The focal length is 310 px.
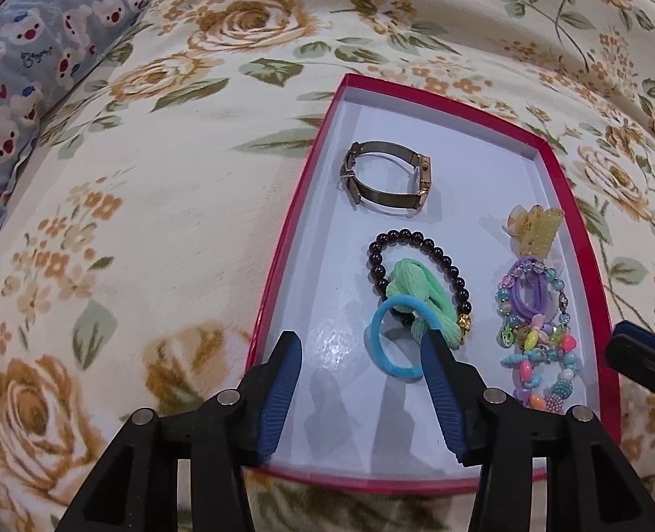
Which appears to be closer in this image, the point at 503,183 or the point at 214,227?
the point at 214,227

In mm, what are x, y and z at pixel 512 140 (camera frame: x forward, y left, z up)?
(245, -180, 125)

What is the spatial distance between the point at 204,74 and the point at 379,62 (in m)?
0.219

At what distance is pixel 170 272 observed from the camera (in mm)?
174

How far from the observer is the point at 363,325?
15.6 centimetres

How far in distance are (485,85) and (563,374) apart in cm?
35.5

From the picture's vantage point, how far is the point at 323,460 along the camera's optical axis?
0.402 feet

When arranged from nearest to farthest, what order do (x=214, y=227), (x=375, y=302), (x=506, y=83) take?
(x=375, y=302) < (x=214, y=227) < (x=506, y=83)

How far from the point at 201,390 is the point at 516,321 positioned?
0.593 ft

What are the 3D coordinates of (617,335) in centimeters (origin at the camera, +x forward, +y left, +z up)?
(10.0, -14.5, -3.7)

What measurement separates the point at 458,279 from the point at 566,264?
0.114 metres

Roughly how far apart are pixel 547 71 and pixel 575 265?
0.411 m

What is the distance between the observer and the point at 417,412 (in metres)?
0.137

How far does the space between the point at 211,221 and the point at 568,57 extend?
0.590 metres

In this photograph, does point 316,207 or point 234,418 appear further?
point 316,207

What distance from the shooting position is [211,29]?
329 millimetres

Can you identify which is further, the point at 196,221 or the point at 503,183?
the point at 503,183

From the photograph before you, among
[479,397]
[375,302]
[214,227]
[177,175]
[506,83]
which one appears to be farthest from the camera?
[506,83]

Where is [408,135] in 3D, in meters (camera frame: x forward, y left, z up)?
(0.238, -0.067, 0.111)

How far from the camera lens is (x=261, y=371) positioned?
0.309 ft

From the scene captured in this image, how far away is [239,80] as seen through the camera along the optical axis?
0.294m

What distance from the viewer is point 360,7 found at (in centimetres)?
32.9

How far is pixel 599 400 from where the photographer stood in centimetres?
12.7
